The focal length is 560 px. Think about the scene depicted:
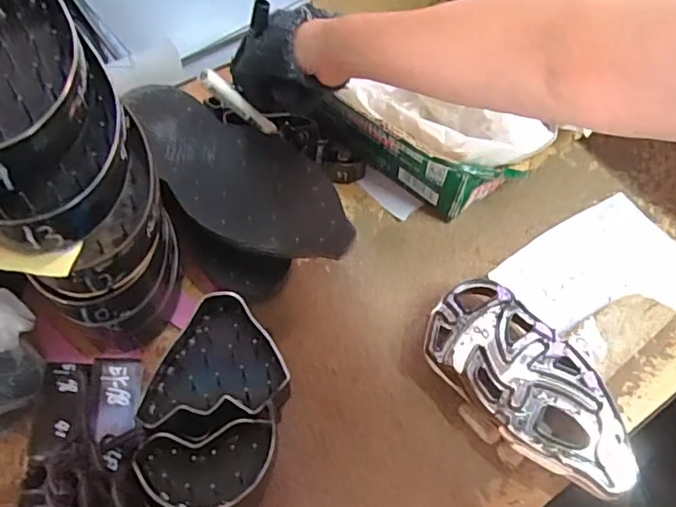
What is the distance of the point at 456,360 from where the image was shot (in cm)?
49.1

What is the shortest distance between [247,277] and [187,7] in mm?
1234

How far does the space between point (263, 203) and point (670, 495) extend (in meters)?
1.266

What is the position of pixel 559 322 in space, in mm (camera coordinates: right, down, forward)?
(220, 69, 545)

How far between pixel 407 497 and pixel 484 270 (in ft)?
0.779

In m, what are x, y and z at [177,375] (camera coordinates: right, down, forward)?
(-0.122, 0.093, 0.423)

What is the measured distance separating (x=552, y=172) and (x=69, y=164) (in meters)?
0.500

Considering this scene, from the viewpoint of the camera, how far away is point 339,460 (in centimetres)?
47.7

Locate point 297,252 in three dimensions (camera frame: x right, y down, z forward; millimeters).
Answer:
(-36, -1, 501)

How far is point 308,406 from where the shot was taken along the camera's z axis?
0.493m

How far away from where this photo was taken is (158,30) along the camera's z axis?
1.519 m

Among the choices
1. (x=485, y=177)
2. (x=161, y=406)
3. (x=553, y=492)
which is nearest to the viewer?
(x=161, y=406)

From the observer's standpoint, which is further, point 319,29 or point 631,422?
point 631,422

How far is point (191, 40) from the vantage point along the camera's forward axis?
1.547m

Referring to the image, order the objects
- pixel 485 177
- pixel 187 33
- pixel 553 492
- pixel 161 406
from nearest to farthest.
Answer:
pixel 161 406, pixel 553 492, pixel 485 177, pixel 187 33

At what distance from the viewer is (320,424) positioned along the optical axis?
19.24 inches

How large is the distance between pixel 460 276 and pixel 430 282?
3.2cm

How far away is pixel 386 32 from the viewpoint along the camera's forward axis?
410 mm

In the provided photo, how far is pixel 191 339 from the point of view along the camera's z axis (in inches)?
17.37

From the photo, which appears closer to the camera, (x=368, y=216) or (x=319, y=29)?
(x=319, y=29)

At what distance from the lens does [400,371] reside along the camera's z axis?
51.7 cm

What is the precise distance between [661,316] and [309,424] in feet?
1.167

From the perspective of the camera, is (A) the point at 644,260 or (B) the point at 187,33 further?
(B) the point at 187,33
